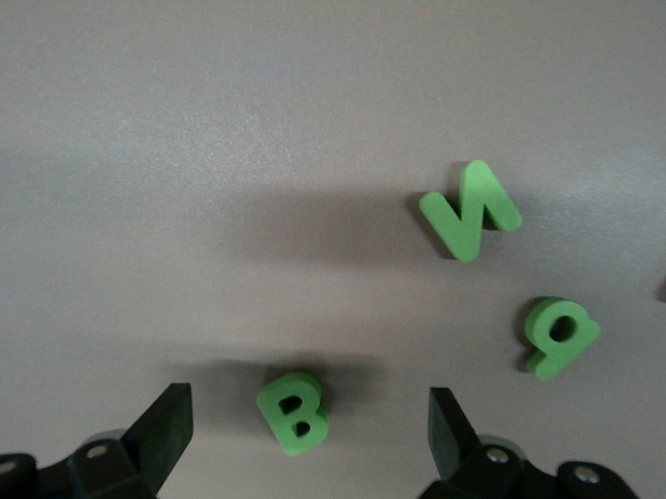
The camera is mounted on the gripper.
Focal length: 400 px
I want to know how far the teal letter at <482, 191> is from the camera.
a. 7.8 cm b. 1.9 cm c. 3.9 cm d. 15.6 cm
d
The small green letter at <289, 400>: how wide?
a. 2.4 cm b. 4.0 cm
a
From the camera, how far is the small green letter at <289, 400>?
a. 25.7 cm b. 17.2 cm c. 11.5 cm d. 7.7 cm
b
How far does the small green letter at <289, 400> extend at its longest?
a. 0.7 cm b. 1.9 cm c. 3.3 cm d. 1.1 cm
c
